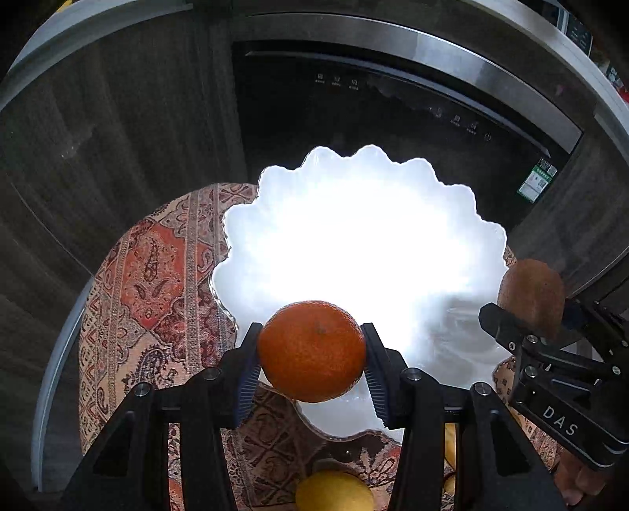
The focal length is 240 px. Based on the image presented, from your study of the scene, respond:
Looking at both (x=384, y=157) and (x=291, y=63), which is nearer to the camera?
(x=384, y=157)

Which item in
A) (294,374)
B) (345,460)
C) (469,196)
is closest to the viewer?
(294,374)

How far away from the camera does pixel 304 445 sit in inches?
6.51

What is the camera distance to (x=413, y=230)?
0.27 m

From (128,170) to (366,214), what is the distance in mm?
367

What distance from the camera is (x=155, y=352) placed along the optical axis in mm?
192

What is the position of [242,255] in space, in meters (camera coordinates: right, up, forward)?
(-0.058, 0.010, 0.196)

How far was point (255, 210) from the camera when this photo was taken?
0.702ft

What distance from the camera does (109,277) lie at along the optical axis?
227mm

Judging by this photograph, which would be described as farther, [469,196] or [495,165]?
[495,165]

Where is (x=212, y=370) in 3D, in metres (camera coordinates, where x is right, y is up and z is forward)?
(-0.035, -0.036, 0.075)

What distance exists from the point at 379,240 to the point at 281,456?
0.24m

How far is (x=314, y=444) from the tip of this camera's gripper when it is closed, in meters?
0.12

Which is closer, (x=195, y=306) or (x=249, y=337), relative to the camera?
(x=249, y=337)

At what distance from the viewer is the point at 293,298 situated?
222mm

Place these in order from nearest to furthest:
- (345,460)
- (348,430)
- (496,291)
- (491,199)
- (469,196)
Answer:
(348,430) → (345,460) → (496,291) → (469,196) → (491,199)

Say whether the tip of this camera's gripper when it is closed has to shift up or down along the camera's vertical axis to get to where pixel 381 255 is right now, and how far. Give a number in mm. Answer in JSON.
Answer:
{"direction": "up", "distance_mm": 48}

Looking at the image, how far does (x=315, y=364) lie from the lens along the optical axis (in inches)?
3.32

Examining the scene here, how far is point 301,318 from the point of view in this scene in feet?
0.31

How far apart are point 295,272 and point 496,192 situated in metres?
0.37

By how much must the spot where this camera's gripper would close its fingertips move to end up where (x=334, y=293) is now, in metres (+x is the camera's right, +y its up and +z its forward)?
(0.022, 0.009, 0.103)

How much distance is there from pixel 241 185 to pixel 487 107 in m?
0.38

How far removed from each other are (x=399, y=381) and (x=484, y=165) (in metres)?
0.40

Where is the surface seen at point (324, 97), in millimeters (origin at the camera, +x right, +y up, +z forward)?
(21, 278, 327)

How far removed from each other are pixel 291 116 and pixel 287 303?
0.35 metres

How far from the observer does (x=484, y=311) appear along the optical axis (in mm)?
126

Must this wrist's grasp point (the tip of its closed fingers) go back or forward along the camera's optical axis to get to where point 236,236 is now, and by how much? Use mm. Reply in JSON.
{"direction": "forward", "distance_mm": 65}
